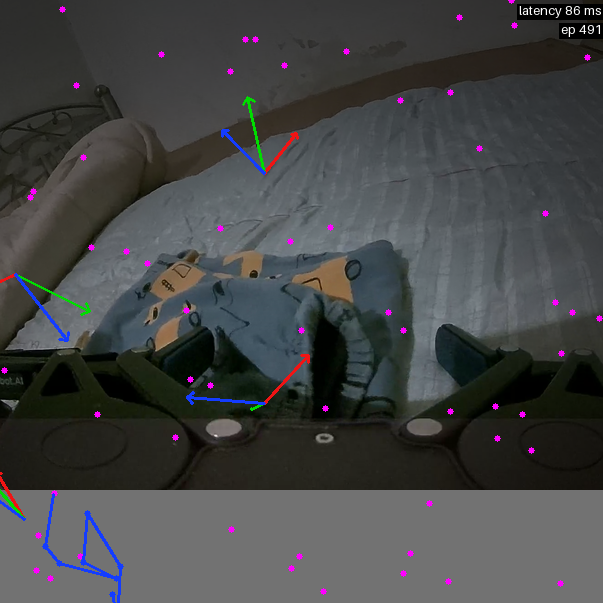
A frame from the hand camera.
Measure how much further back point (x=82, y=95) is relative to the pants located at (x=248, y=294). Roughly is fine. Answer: 54 inches
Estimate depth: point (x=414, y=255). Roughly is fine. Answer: 7 inches
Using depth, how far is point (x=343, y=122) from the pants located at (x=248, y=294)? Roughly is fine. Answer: 15 inches
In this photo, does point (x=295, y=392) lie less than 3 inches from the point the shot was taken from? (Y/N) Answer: N
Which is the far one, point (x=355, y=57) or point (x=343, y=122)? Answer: point (x=355, y=57)
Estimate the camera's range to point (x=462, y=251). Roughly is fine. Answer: 7 inches
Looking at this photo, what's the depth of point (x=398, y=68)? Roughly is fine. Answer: 45 inches
